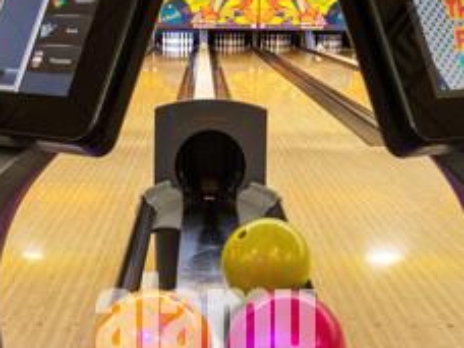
[INFO] closest to lens, the orange bowling ball at (153, 344) or the yellow bowling ball at (267, 257): the orange bowling ball
[INFO] closest to lens, the bowling ball at (285, 346) or point (410, 29): point (410, 29)
[INFO] closest to lens, point (253, 129) or point (119, 27): point (119, 27)
[INFO] direct distance the yellow bowling ball at (267, 257)–the bowling ball at (285, 346): 0.63 meters
[INFO] point (96, 51) depth from viewpoint: 1.63 meters
[INFO] est. distance the orange bowling ball at (153, 344) to point (96, 51): 0.87 meters
